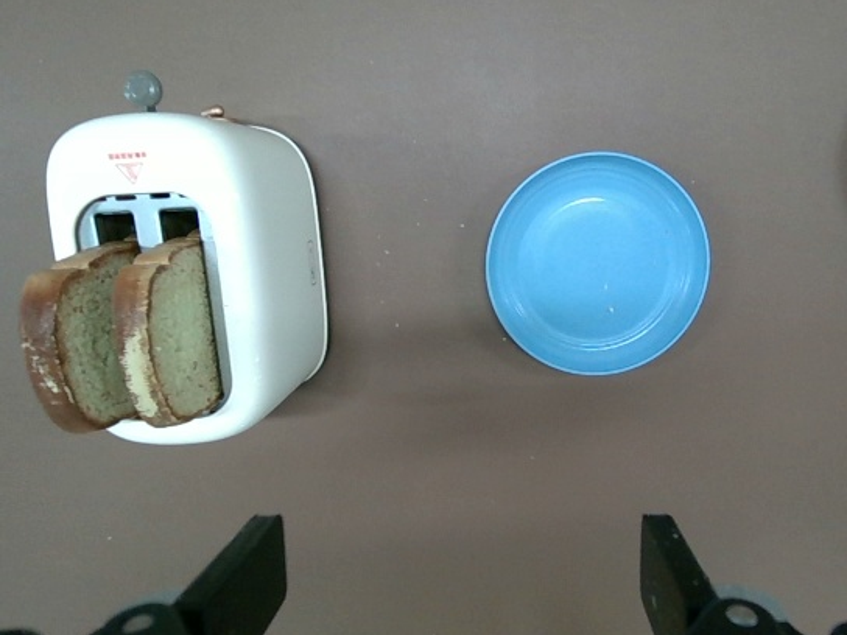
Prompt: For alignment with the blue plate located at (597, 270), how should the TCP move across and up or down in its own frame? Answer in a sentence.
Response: To center the blue plate located at (597, 270) on the tool axis, the gripper moves 3.7 in right and 2.1 in up.

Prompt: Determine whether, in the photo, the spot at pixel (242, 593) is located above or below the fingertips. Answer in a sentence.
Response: The spot at pixel (242, 593) appears below the fingertips in the photo.

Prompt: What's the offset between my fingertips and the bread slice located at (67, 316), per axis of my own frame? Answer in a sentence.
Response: Reaching the bread slice located at (67, 316) means the fingers travel 9.1 in left, 1.5 in up and 6.7 in forward.

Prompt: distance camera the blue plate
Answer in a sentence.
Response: The blue plate is at a depth of 21.7 in.

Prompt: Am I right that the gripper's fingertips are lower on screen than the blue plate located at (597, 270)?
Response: Yes.

